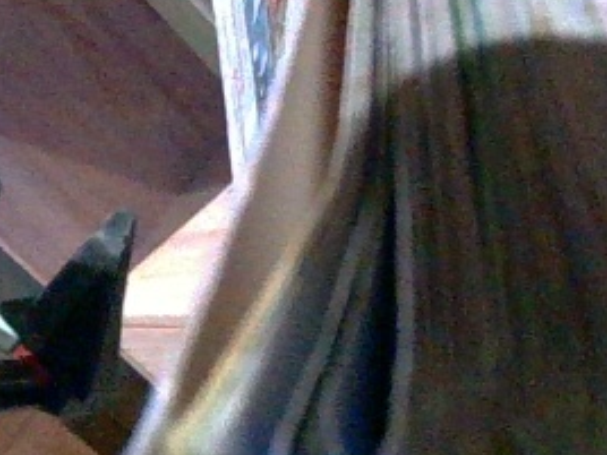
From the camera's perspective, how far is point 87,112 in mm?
990

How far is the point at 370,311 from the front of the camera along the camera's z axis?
6.7 centimetres

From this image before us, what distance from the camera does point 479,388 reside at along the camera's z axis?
0.218 ft

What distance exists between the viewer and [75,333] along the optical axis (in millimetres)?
366

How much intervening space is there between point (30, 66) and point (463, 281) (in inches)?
37.59

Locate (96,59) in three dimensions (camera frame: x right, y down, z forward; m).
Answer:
(-0.232, -0.188, 0.997)

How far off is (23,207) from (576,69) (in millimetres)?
931

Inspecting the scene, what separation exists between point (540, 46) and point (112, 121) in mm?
969

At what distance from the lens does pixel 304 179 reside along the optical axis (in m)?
0.069

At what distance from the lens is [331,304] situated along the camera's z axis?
0.220ft

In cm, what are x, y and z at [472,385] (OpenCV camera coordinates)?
(1.2, 1.1, 6.7)

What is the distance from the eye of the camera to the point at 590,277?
69 millimetres

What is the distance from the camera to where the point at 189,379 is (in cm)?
6.6

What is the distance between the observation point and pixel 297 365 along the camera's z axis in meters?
0.066

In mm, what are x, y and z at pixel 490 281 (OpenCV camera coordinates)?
(14, 4, 68)

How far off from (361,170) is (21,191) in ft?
3.041
